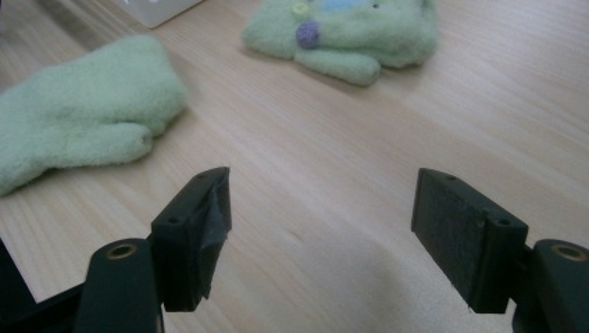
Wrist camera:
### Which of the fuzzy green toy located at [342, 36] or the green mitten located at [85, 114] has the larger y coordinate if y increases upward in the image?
the fuzzy green toy

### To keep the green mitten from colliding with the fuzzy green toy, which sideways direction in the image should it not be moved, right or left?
right

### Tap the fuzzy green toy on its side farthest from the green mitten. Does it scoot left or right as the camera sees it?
left

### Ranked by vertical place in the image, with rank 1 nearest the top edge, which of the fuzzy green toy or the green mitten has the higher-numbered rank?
the green mitten

